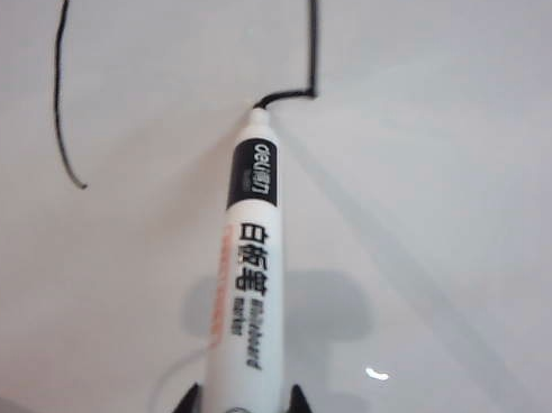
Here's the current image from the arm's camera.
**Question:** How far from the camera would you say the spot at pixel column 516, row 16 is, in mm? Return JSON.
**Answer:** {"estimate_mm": 130}

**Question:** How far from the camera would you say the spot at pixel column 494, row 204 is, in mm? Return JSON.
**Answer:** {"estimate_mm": 160}

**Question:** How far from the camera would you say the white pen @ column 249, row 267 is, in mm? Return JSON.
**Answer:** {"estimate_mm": 116}

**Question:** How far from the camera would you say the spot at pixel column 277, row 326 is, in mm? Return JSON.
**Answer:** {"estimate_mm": 106}

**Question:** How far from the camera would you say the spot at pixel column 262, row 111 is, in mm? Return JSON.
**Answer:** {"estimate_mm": 171}

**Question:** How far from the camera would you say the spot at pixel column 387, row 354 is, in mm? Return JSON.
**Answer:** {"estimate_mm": 215}

